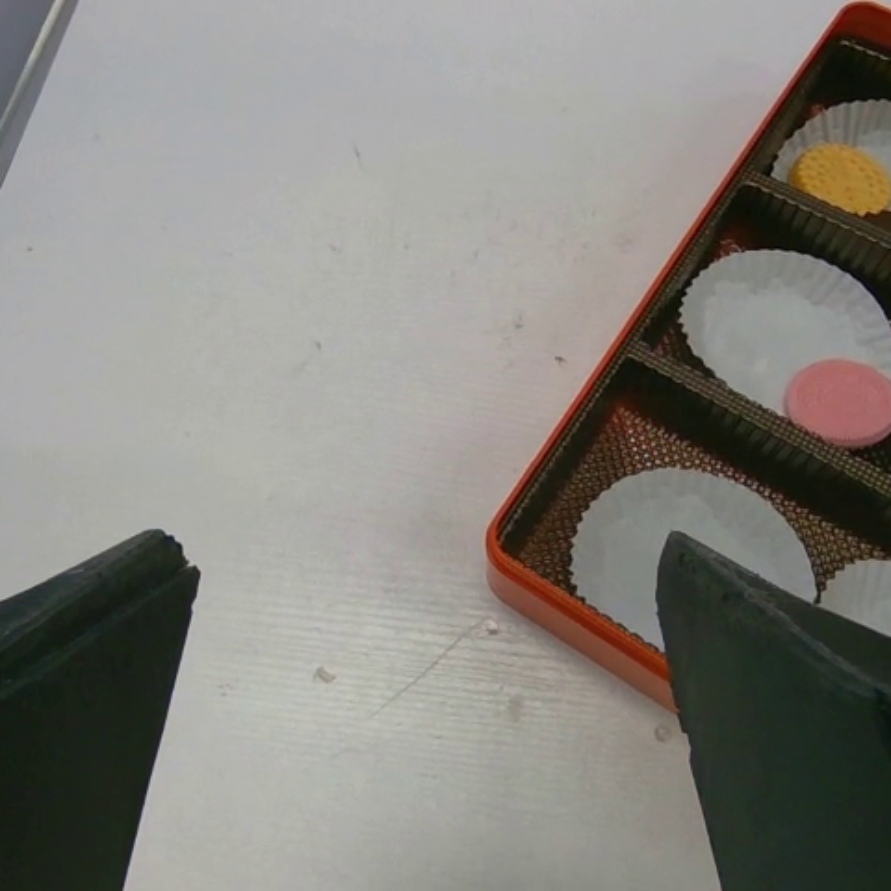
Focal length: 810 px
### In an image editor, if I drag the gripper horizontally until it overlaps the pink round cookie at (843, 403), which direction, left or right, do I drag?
Right.

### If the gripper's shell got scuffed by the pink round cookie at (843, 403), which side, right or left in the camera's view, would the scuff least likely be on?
Left.

